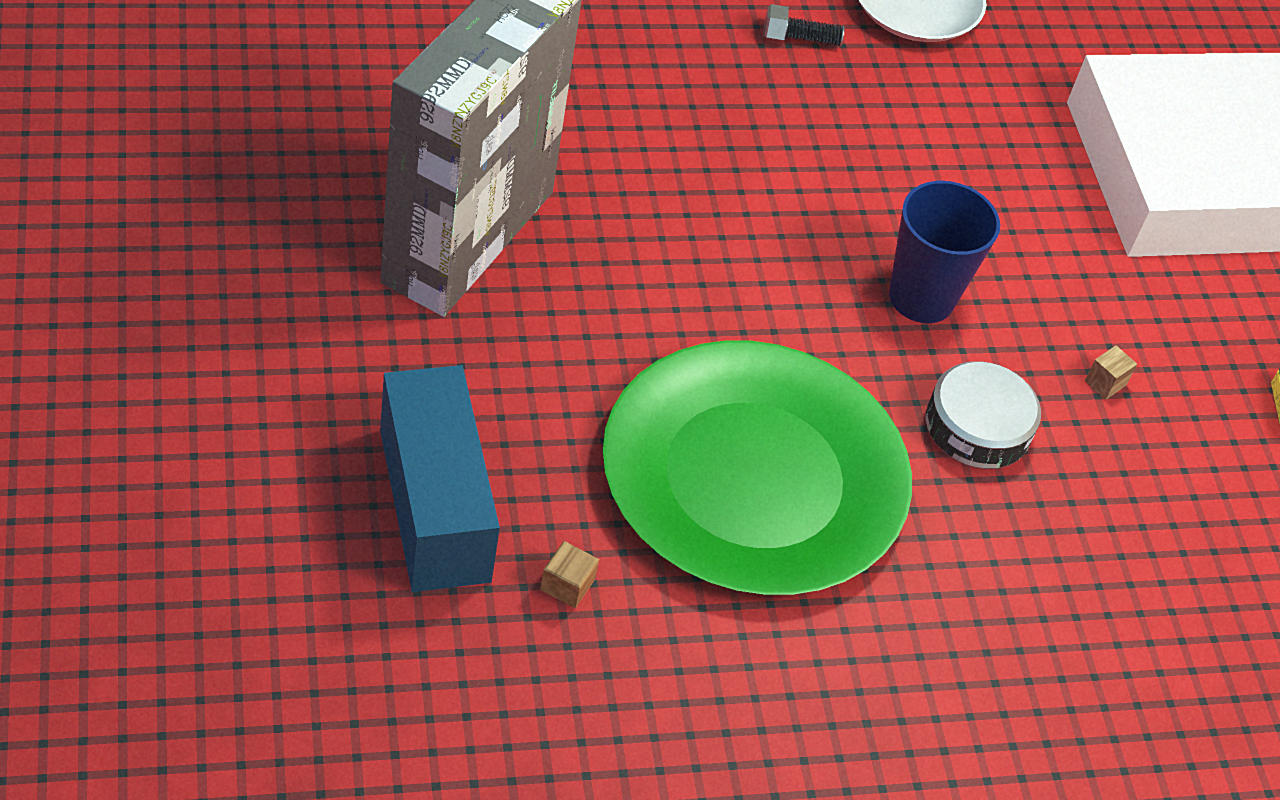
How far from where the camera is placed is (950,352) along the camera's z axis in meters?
1.708

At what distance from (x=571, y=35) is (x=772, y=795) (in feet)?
1.932

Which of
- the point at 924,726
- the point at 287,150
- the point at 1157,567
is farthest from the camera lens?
the point at 287,150

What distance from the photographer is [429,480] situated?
1.476 m

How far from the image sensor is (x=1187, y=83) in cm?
185.9

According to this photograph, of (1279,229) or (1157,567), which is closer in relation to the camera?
(1157,567)

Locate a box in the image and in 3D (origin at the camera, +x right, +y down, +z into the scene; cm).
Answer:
(474, 143), at (-12.0, -18.6, 153.2)

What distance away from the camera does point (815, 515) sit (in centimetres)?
158.5

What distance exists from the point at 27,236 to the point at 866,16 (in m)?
0.780

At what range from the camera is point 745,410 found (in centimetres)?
163.8

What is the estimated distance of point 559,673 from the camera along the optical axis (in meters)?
1.477

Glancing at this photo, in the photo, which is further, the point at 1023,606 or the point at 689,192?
the point at 689,192

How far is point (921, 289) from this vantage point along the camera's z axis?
168.7 centimetres

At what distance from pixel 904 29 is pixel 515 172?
1.558 feet

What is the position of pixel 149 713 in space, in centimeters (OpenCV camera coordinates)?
(-32.8, 21.0, 141.5)

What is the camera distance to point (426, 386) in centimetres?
152.7

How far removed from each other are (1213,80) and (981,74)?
8.01 inches

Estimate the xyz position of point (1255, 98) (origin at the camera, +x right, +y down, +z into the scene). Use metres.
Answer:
(0.541, -0.265, 1.859)

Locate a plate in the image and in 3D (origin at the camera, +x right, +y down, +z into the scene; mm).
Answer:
[757,467], at (89, 51, 1605)
